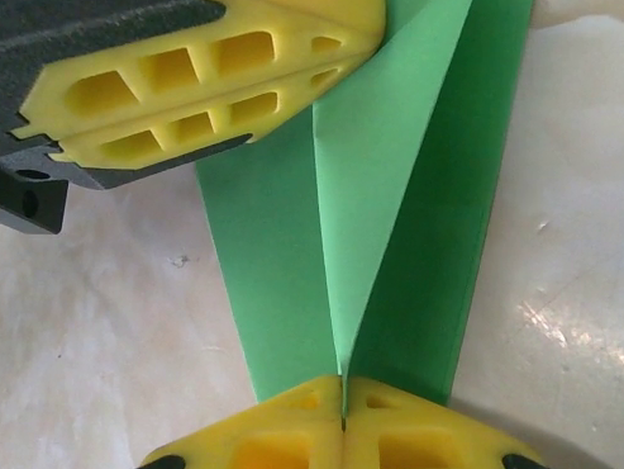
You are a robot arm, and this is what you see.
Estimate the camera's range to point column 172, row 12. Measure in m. 0.06 m.
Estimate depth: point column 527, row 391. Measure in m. 0.08 m.
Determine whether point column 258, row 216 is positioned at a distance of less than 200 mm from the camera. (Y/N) Y.
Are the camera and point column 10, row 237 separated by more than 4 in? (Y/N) Y.
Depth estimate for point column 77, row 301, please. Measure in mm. 187 mm.
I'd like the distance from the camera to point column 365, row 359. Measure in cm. 10 cm.
